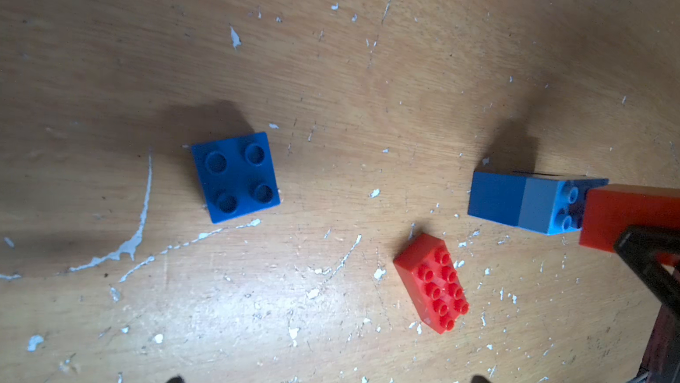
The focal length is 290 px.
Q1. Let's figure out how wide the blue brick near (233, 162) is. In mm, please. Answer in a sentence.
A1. To grasp the blue brick near (233, 162), the gripper must open about 32 millimetres.

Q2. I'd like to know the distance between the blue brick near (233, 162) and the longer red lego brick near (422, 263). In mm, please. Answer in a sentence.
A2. The distance from the blue brick near (233, 162) to the longer red lego brick near (422, 263) is 136 millimetres.

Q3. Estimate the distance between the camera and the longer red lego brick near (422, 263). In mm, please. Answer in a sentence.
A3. The distance between the camera and the longer red lego brick near (422, 263) comes out to 197 millimetres.

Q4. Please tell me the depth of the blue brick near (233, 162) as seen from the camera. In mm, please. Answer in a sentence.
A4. Looking through the camera, the blue brick near (233, 162) is about 126 millimetres away.

